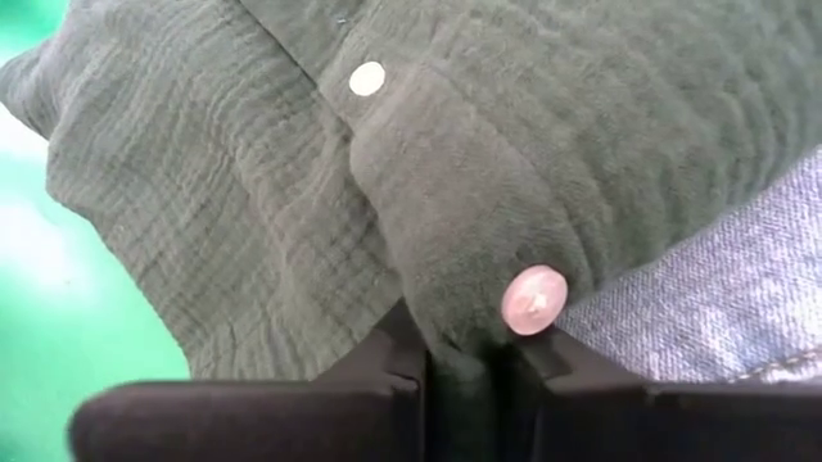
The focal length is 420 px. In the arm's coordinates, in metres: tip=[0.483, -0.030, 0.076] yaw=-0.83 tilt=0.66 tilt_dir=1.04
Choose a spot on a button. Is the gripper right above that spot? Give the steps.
Button: pixel (536, 295)
Going straight down, the gripper lands at: (451, 302)
Error right in the image ≈ 0.019 m
Error up in the image ≈ -0.003 m
Image right, in the arm's axes = (cos(yaw), sin(yaw)) = (cos(-0.83), sin(-0.83)) = (0.675, -0.738)
Image up, in the arm's axes = (-sin(yaw), cos(yaw)) = (0.738, 0.675)
Move = error right · image right + error up · image up = 0.019 · (0.675, -0.738) + (-0.003) · (0.738, 0.675) = (0.011, -0.016) m
Goal = tip + move = (0.483, -0.030) + (0.011, -0.016) = (0.494, -0.046) m
Length of the move = √(0.011² + (-0.016)²) = 0.019 m
Lined up (within 0.02 m)? 0.019 < 0.02, so yes
